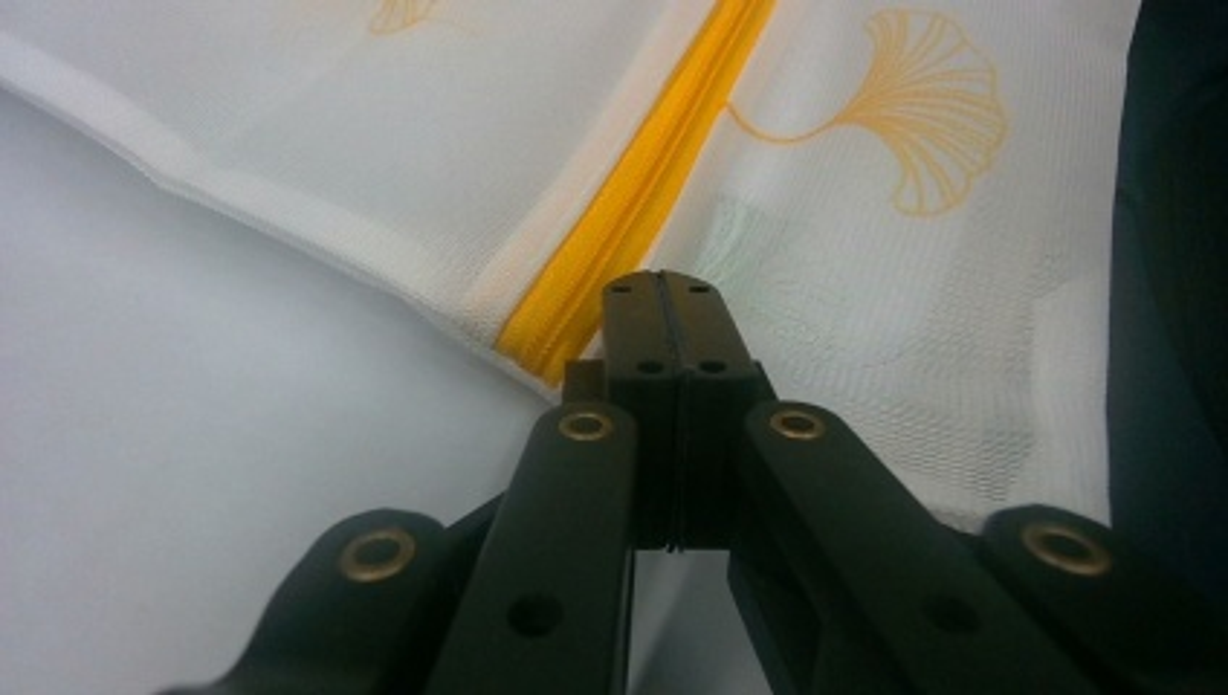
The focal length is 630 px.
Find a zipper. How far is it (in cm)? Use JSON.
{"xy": [653, 186], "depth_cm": 12.1}
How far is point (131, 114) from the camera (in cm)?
11.8
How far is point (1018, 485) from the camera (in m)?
0.092
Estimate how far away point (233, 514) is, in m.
0.098
